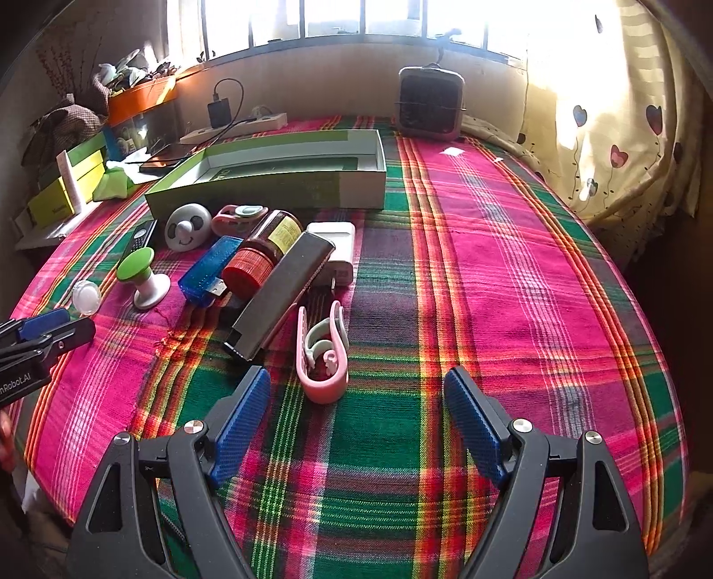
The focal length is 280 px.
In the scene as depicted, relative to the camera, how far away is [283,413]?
4.39 inches

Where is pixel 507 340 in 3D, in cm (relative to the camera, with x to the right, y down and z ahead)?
(8.5, 2.3, 13.6)

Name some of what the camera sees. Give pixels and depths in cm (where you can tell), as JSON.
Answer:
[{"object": "pink clip", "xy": [321, 356]}, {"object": "black bar", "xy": [285, 290], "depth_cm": 13.4}, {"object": "curtain", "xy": [624, 112]}, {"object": "open green box", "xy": [276, 181], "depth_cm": 20.6}, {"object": "blue stick", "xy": [210, 267], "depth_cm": 15.8}, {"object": "small grey fan", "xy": [430, 103], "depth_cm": 35.4}]

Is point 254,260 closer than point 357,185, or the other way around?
point 254,260

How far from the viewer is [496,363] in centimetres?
12.6

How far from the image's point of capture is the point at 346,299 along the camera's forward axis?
0.511 ft

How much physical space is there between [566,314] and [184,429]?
0.214 meters

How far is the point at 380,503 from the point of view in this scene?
85 millimetres

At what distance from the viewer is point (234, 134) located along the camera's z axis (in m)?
0.476

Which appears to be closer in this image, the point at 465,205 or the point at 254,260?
the point at 254,260

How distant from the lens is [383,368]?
128 millimetres

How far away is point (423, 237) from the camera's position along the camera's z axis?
7.80 inches

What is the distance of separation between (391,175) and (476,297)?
188mm

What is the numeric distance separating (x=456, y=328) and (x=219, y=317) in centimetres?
13.5

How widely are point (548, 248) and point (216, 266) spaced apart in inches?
10.34

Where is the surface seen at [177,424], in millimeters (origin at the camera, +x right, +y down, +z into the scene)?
(-87, 62, 103)

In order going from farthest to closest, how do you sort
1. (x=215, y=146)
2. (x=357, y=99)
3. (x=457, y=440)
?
(x=357, y=99) → (x=215, y=146) → (x=457, y=440)

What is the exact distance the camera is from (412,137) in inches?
16.07
